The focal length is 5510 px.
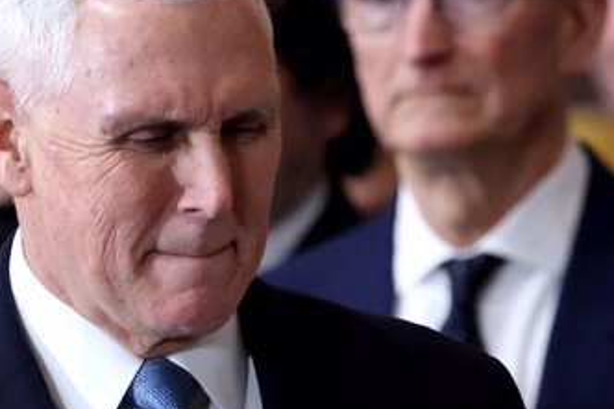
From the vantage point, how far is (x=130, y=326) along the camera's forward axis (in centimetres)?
605

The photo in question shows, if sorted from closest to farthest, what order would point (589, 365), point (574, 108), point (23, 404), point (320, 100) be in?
point (23, 404)
point (589, 365)
point (320, 100)
point (574, 108)

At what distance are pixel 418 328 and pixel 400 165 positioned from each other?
227 centimetres

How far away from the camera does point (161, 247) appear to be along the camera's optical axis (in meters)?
6.01

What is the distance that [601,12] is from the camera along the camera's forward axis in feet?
29.6

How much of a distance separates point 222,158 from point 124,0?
212 millimetres

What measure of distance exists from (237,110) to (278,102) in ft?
0.54

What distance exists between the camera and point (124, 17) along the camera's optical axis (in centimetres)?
582

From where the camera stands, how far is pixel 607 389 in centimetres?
801

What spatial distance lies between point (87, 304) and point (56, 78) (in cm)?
27

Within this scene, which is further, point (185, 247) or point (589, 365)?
point (589, 365)

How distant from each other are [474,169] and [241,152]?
2693mm

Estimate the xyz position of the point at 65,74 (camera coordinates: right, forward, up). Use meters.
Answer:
(-0.26, 5.96, 0.14)

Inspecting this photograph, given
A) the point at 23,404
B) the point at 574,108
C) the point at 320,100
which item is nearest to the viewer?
the point at 23,404

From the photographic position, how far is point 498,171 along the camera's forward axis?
8.64 metres

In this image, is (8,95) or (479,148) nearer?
(8,95)

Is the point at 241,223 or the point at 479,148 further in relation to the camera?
the point at 479,148

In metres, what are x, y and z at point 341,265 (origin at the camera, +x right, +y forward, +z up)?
(0.05, 8.67, -0.10)

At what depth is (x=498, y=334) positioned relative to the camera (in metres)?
8.36

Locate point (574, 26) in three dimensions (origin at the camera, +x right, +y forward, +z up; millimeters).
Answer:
(435, 8993, 289)

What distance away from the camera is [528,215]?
8.49 m

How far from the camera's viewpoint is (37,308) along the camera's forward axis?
616cm

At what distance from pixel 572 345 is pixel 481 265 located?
34 centimetres
